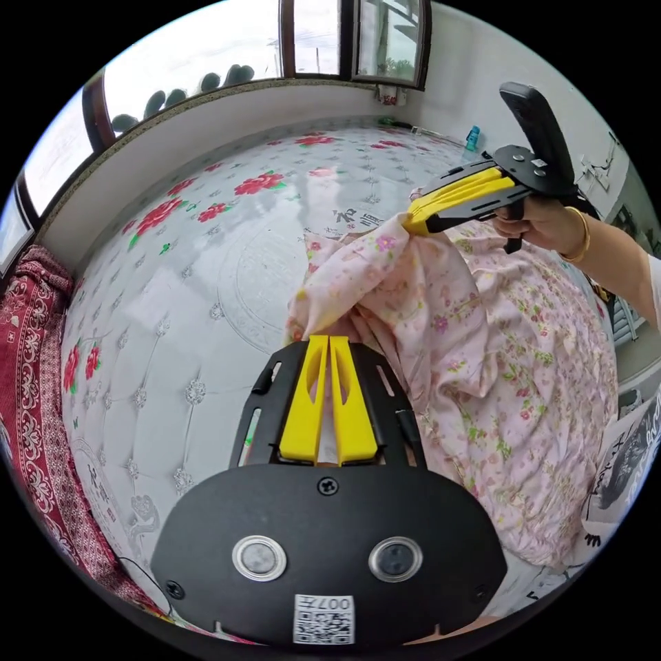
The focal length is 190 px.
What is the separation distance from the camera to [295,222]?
11.90 inches

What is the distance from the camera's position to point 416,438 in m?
0.064

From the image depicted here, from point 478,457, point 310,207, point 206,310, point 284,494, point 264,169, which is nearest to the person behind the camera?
point 284,494

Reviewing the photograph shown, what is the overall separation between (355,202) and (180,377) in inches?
16.39

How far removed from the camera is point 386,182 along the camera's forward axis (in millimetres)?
376

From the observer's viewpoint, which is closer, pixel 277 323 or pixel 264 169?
pixel 277 323

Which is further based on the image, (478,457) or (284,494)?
(478,457)

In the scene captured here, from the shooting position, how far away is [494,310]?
219 millimetres

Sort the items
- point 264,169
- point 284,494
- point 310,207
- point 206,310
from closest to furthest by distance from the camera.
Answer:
point 284,494, point 206,310, point 310,207, point 264,169

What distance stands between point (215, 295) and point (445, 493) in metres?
0.304

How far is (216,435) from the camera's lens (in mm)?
167

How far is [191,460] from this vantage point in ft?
0.500

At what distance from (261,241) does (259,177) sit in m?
0.305

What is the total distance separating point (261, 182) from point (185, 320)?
0.407m

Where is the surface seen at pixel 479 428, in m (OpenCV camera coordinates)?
(0.163, 0.102, 0.164)

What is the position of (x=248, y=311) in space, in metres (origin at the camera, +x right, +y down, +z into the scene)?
(-0.108, -0.032, 0.230)

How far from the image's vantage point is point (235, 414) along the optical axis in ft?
0.587

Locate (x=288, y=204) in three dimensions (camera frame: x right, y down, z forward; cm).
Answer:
(-9.0, -26.6, 33.0)

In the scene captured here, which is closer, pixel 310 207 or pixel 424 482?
pixel 424 482

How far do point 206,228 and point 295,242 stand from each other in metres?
0.214

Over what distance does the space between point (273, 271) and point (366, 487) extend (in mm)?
267

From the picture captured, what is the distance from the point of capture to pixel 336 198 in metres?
0.335

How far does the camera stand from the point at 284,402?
0.076 meters
